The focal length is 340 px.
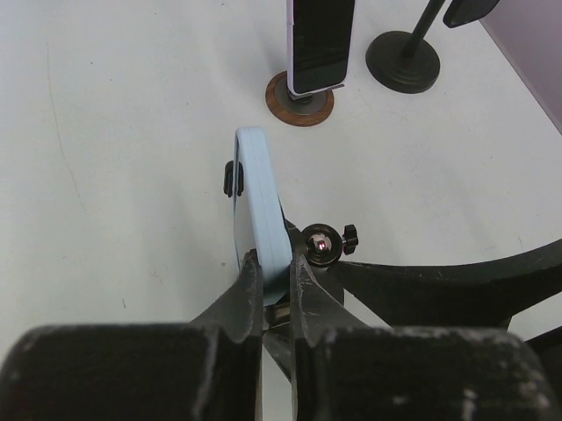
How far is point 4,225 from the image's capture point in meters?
0.354

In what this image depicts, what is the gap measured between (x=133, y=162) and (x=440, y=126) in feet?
1.341

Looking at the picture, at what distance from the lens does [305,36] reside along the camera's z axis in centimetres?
34.9

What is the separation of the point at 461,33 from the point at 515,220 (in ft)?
1.093

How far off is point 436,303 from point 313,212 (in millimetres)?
238

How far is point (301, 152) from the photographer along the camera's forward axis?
43.5cm

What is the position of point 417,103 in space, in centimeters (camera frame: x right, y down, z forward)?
(19.2, -15.8, 49.1)

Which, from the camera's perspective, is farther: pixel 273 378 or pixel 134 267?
pixel 134 267

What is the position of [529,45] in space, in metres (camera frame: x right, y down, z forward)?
(0.419, -0.288, 0.581)

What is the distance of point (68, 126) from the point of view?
1.337 feet

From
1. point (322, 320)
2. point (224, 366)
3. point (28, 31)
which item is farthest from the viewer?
point (28, 31)

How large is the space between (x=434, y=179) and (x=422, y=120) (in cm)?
9.4

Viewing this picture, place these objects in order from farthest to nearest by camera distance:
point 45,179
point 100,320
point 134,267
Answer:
point 45,179, point 134,267, point 100,320

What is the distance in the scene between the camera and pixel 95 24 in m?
0.474

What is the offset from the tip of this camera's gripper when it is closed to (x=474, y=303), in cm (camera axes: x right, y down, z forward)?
(9.2, 2.5, 1.2)

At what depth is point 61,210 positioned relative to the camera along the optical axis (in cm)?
36.8

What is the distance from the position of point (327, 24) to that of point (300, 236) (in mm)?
262

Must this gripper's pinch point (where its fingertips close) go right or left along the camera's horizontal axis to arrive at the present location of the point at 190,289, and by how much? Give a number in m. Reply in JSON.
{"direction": "left", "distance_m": 0.095}

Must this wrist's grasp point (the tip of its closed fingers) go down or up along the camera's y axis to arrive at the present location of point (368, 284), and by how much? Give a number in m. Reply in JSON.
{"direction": "down", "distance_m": 0.024}

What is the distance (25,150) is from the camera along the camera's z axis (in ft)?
1.277

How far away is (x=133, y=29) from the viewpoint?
479mm

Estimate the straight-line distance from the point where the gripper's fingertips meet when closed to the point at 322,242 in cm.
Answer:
5.9

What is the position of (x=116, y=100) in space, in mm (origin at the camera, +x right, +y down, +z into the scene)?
(-212, -143, 430)

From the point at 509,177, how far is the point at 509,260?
0.370 meters

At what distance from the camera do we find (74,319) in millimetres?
329

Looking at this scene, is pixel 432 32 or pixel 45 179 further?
pixel 432 32
